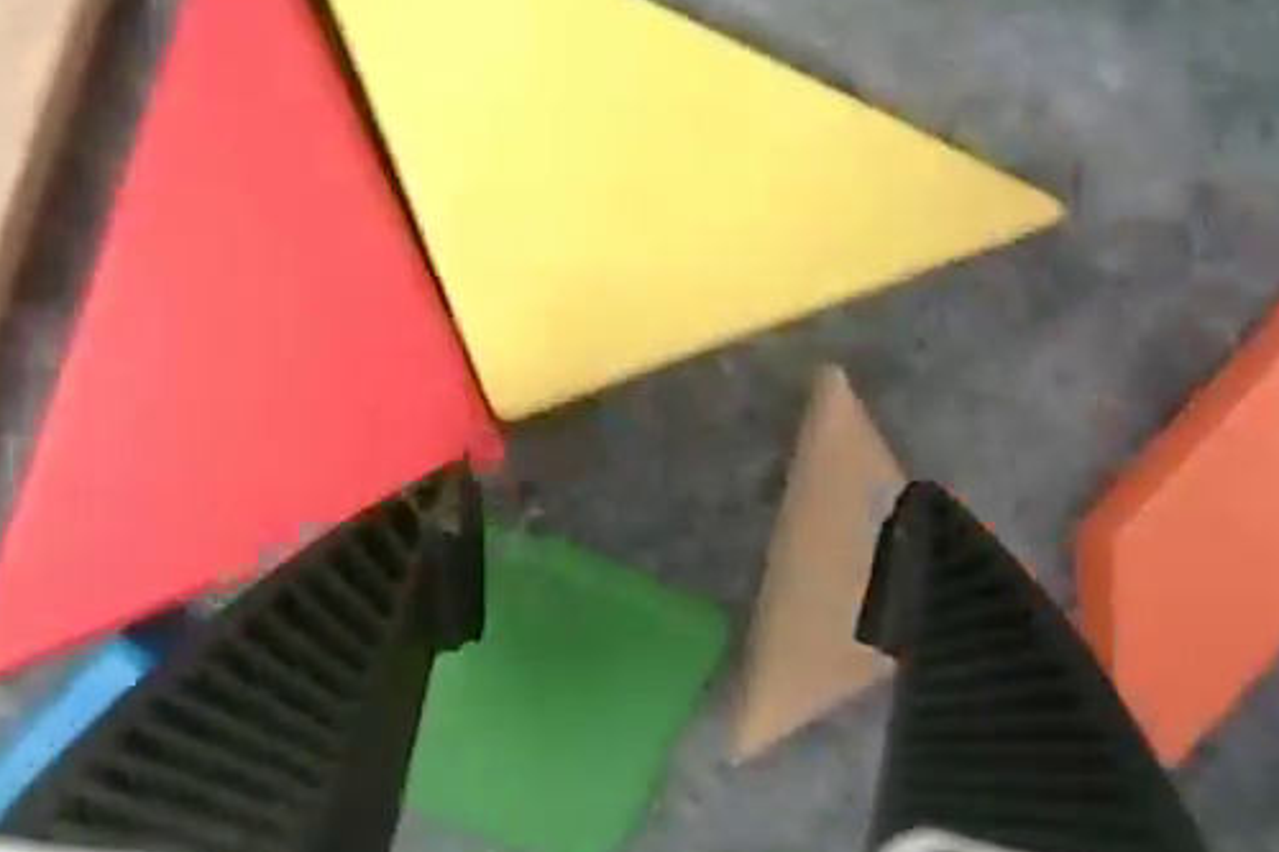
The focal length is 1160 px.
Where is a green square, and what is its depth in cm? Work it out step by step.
Position in the image: (558, 692)
Edge pixels: (499, 844), (616, 564)
Apparent size = sqrt((616 - 499)^2 + (844 - 564)^2) = 303 px
True size: about 3.6 cm
Distance = focal length * true size / apparent size = 1160 * 3.6 / 303 = 13.8 cm
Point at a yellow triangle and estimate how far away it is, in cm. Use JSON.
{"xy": [599, 165], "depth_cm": 12.9}
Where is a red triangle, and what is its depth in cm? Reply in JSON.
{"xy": [228, 346], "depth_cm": 12.8}
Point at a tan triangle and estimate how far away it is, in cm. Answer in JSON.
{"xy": [814, 561], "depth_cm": 13.4}
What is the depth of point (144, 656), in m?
0.13
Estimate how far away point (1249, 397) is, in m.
0.13
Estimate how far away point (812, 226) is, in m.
0.13
